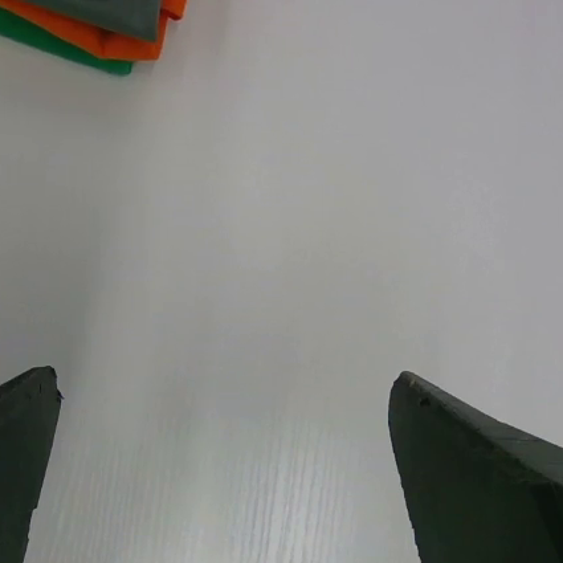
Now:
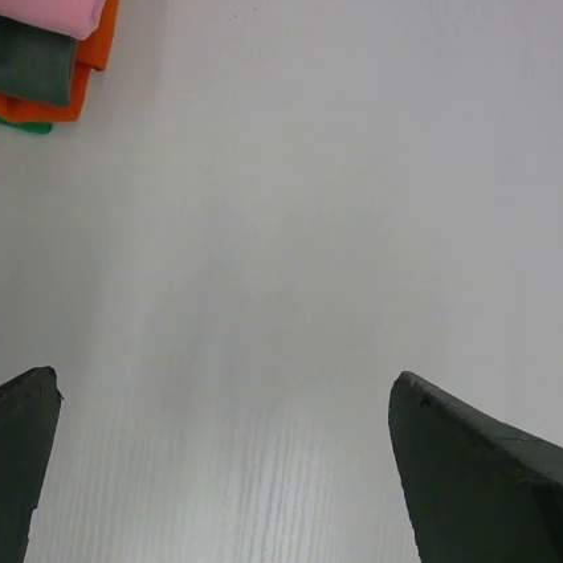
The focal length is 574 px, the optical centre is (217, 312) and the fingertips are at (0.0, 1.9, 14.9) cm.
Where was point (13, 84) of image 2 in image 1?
[110, 16]
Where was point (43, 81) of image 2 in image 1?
[136, 16]
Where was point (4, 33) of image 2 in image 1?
out of view
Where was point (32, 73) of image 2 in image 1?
[128, 7]
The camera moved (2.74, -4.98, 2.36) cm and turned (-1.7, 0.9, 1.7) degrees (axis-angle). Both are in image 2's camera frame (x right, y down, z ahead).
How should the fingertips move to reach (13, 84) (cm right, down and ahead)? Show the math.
Same point in image 1: (110, 16)
Lens distortion: small
With the camera's turn undone = (110, 16) rotated by (1.7, -0.9, -1.7) degrees = (90, -3)
Parallax in y = -3 - 84 = -87 px
Pixels from centre = -3 - 312 = -315 px
Depth = (focal length · move down - pixels from centre · move ahead) / parallax = (574 · (-4.98) - (-315) · 2.36) / (-87) = (-2858.52 - (-743.4)) / (-87) = -2115.12 / (-87) = 24.3 cm
Right of the camera = (x - centre x) · depth / focal length = (13 - 217) · 24.3 / 574 = -8.6 cm
Down from the camera = (y - centre y) · depth / focal length = (84 - 312) · 24.3 / 574 = -9.7 cm
From the fingertips = (right, down, depth) - fingertips = (-8.6, -9.7, 24.3) - (0.0, 1.9, 14.9) = (-8.6, -11.6, 9.4) cm
Between the fingers? no
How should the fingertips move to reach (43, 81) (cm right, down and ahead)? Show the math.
Same point in image 1: (136, 16)
Lens distortion: small
With the camera's turn undone = (136, 16) rotated by (1.7, -0.9, -1.7) degrees = (116, -4)
Parallax in y = -4 - 81 = -85 px
Pixels from centre = -4 - 312 = -316 px
Depth = (focal length · move down - pixels from centre · move ahead) / parallax = (574 · (-4.98) - (-316) · 2.36) / (-85) = (-2858.52 - (-745.76)) / (-85) = -2112.76 / (-85) = 24.9 cm
Right of the camera = (x - centre x) · depth / focal length = (43 - 217) · 24.9 / 574 = -7.5 cm
Down from the camera = (y - centre y) · depth / focal length = (81 - 312) · 24.9 / 574 = -10.0 cm
From the fingertips = (right, down, depth) - fingertips = (-7.5, -10.0, 24.9) - (0.0, 1.9, 14.9) = (-7.5, -11.9, 10.0) cm
Between the fingers? no
